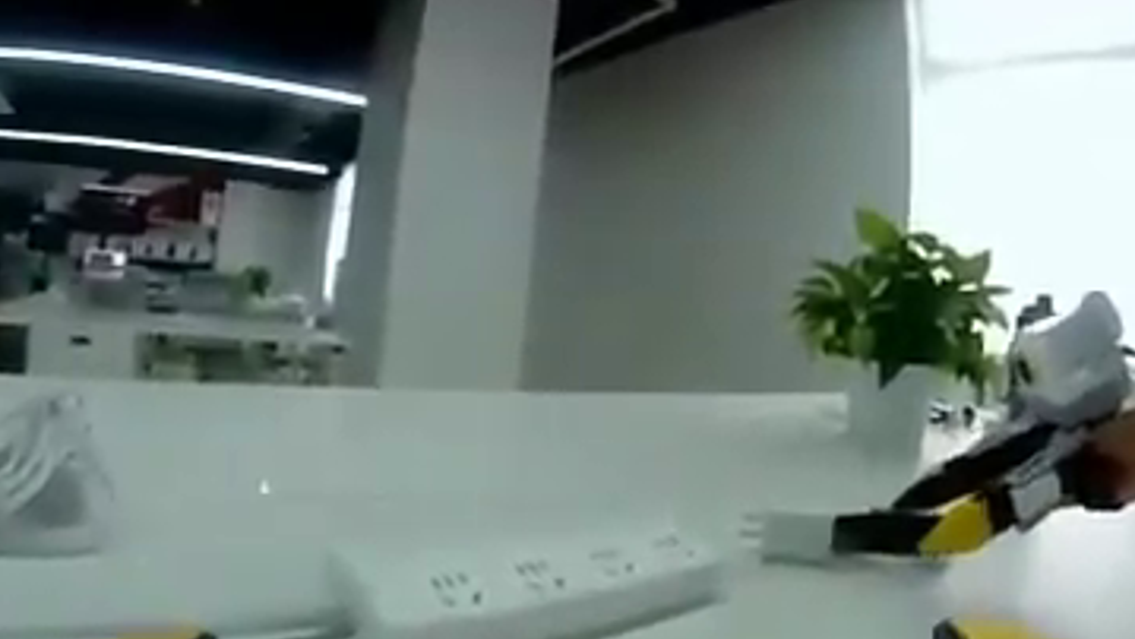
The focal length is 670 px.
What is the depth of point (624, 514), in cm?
52.1
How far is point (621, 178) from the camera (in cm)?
361.7
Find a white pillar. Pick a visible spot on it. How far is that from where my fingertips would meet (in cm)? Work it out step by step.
Where the fingertips would meet: at (546, 589), depth ~ 12.4 cm
White pillar: at (434, 289), depth ~ 291.7 cm
Ahead = object depth - fingertip depth = 291.7 - 12.4 = 279.3 cm
Right of the fingertips ~ -54.6 cm
Down from the fingertips ~ -23.2 cm
Distance = sqrt(ahead**2 + right**2 + down**2) = sqrt(279.3**2 + (-54.6)**2 + (-23.2)**2) = 285.5 cm
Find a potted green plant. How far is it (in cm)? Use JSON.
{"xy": [902, 308], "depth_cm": 91.1}
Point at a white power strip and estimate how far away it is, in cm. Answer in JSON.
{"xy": [447, 608], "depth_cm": 26.8}
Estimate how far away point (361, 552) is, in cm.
30.3
